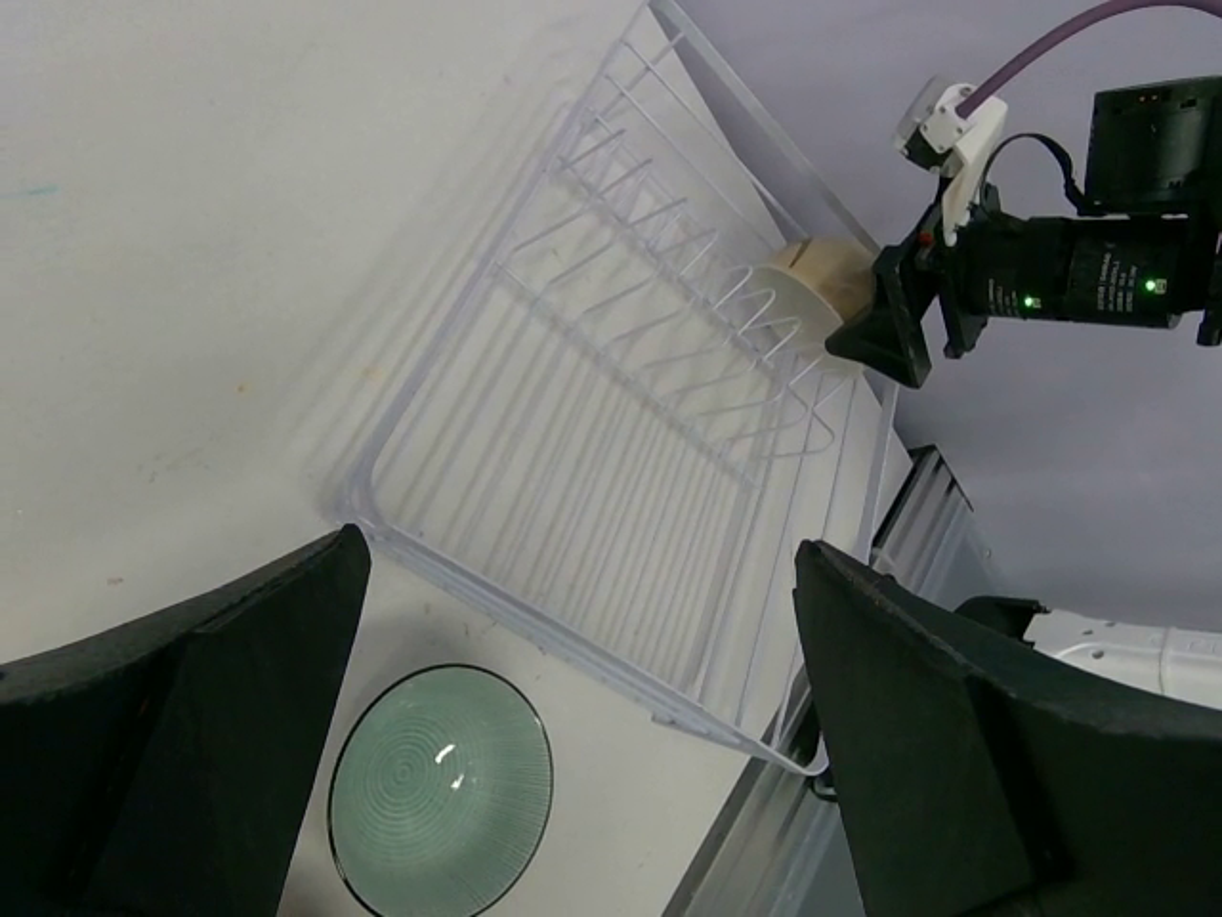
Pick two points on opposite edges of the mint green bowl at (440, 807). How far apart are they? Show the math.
Actual size: about 10.6 cm
Edge pixels: (331, 790), (550, 790)
Size in the image = 550 - 331 = 219 px
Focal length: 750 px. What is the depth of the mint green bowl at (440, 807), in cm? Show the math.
Depth = focal length * actual size / size in the image = 750 * 10.6 / 219 = 36.3 cm
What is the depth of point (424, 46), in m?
0.490
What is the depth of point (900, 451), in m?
0.769
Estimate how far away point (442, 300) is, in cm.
45.7
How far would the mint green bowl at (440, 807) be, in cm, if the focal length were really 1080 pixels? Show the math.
Depth = focal length * actual size / size in the image = 1080 * 10.6 / 219 = 52.3 cm
